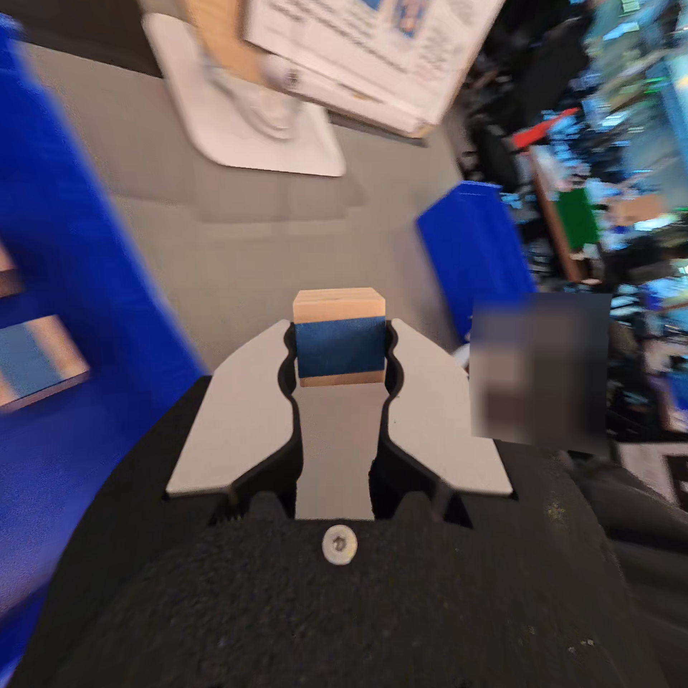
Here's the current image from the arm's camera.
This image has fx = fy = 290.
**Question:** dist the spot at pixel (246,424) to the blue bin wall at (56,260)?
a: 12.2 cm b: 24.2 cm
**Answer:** b

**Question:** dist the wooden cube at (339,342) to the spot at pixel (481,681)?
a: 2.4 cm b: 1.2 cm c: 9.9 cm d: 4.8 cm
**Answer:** c

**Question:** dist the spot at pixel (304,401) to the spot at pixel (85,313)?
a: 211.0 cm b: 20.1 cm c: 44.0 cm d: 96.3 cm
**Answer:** b

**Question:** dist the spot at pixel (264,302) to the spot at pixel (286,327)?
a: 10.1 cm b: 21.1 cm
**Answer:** b

